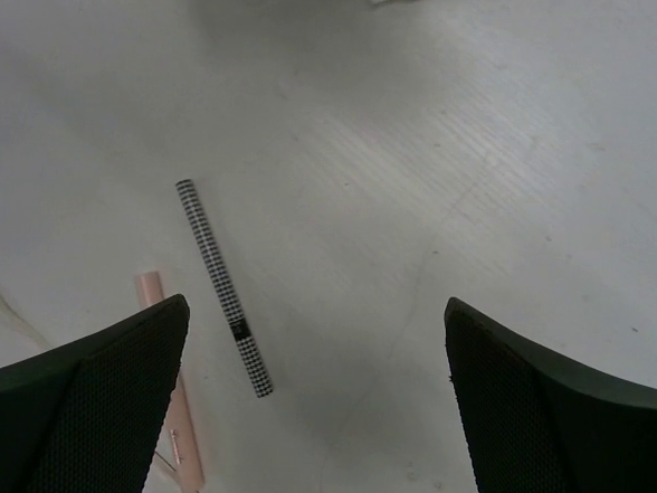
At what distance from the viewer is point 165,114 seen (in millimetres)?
251

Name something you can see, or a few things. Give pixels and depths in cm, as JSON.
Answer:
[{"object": "pink pencil", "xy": [184, 441], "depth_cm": 25.5}, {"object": "checkered pencil", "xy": [224, 287], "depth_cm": 24.9}]

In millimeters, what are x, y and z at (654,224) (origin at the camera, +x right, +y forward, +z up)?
(167, 220, 11)

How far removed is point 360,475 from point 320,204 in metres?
0.156

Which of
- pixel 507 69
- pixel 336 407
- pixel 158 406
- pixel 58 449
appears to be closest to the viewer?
pixel 58 449

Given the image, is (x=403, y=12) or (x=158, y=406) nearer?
(x=158, y=406)

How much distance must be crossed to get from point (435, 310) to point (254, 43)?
0.580ft

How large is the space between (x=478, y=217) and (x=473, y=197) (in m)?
0.011

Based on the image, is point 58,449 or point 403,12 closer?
point 58,449

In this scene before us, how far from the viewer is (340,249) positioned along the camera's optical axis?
0.793 feet

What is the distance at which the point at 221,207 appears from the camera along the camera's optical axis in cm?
24.9

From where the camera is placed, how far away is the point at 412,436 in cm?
24.1

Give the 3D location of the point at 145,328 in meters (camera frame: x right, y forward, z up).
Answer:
(-0.049, 0.116, -0.022)

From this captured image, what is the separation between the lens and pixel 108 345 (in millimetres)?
98

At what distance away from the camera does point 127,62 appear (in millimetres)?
253

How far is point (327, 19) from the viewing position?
9.32 inches

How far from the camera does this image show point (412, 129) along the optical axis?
234mm

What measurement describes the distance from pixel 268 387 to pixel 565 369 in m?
0.191
